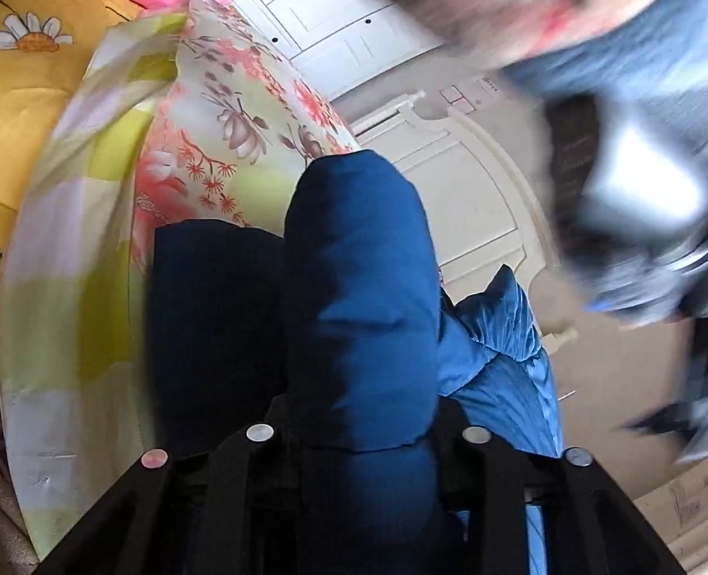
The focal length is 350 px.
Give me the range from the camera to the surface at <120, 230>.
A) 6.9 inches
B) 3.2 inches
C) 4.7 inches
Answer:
C
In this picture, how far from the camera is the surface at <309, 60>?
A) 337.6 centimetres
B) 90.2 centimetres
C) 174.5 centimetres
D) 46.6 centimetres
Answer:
C
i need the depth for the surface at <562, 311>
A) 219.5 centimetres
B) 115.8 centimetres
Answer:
B
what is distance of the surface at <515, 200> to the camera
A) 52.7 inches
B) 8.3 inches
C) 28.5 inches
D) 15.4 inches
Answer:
A
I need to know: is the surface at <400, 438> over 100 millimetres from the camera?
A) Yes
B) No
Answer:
B
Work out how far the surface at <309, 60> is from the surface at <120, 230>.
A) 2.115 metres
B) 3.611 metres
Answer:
A
